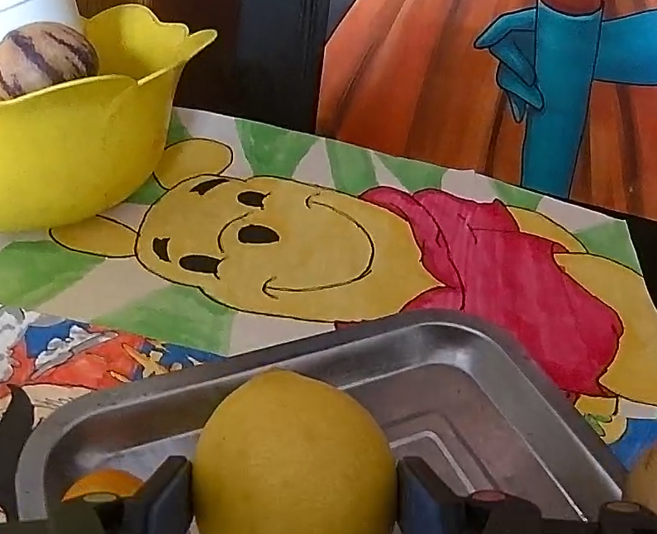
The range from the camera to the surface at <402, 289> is 327 millimeters.
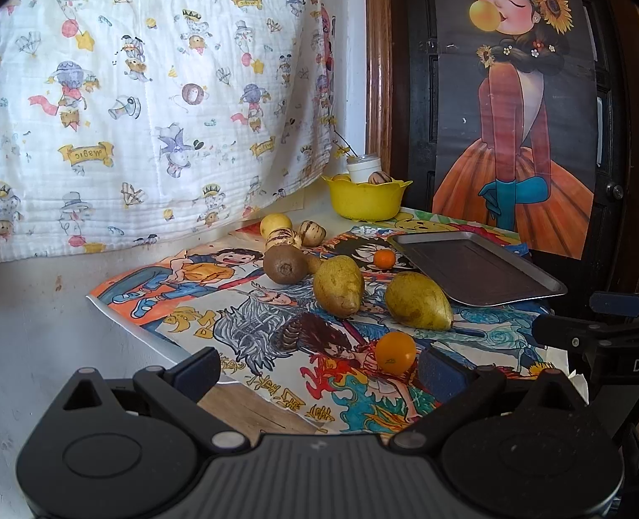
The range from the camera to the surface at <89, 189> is 286 millimeters.
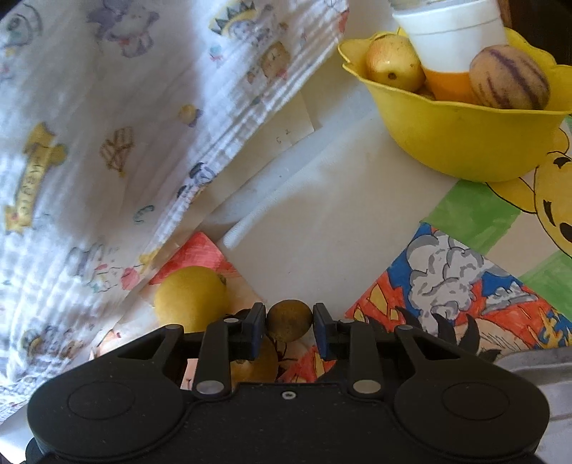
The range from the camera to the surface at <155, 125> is 158 millimeters.
